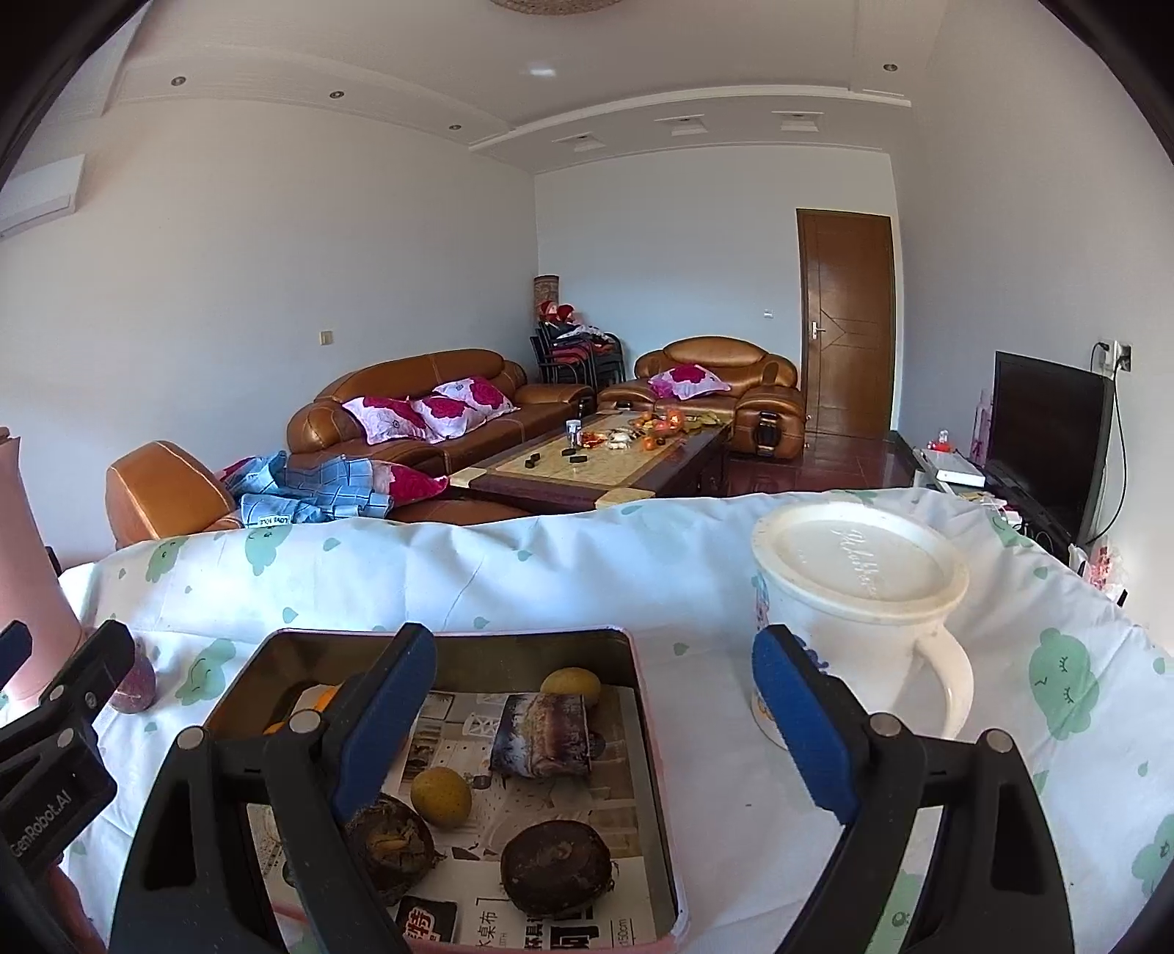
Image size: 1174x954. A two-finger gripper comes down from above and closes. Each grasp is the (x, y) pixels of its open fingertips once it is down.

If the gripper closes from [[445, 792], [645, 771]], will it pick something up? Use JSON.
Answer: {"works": false, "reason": "blocked"}

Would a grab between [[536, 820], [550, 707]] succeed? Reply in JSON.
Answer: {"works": true}

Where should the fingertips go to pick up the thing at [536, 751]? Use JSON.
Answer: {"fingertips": [[481, 754], [613, 761]]}

